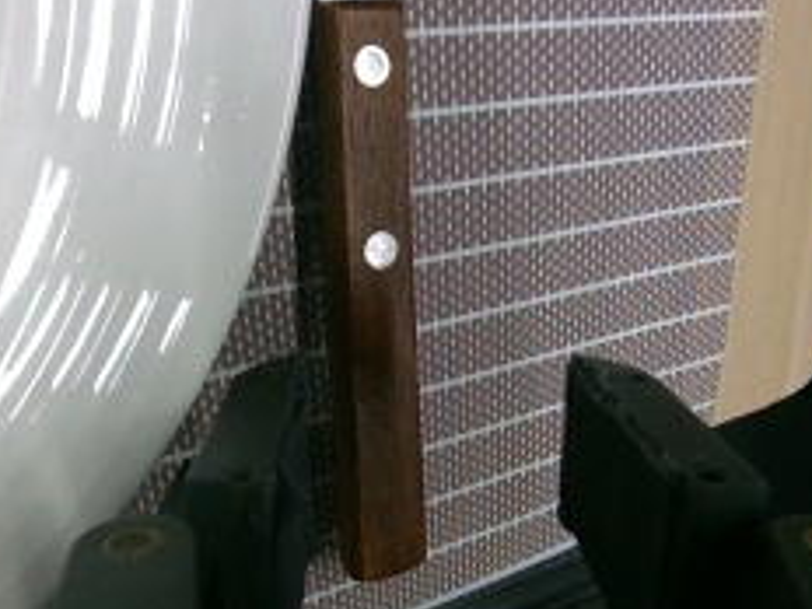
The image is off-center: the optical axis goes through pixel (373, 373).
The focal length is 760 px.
> Where would the wooden handle be in the camera's coordinate system (x right, y down, z forward)? Give x, y, z in inches.
-0.1, -2.0, 4.3
